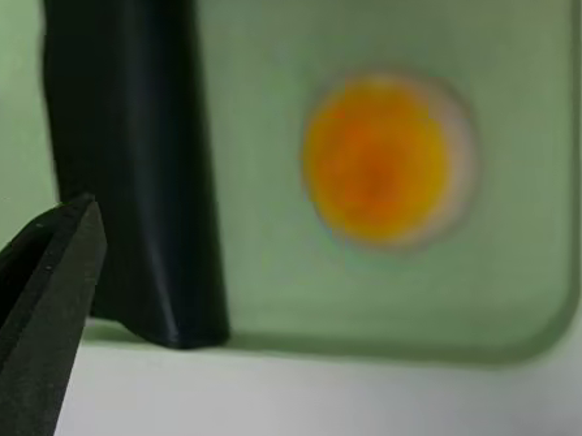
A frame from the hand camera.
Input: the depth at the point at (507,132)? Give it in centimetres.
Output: Close to 31.0 centimetres.
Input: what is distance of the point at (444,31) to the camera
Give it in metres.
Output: I'd estimate 0.315 metres.
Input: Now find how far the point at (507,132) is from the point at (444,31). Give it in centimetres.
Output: Best guess: 4.4 centimetres.
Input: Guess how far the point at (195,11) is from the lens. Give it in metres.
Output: Looks like 0.353 metres.
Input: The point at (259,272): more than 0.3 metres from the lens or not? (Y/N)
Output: Y
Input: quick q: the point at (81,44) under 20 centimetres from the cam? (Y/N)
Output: N
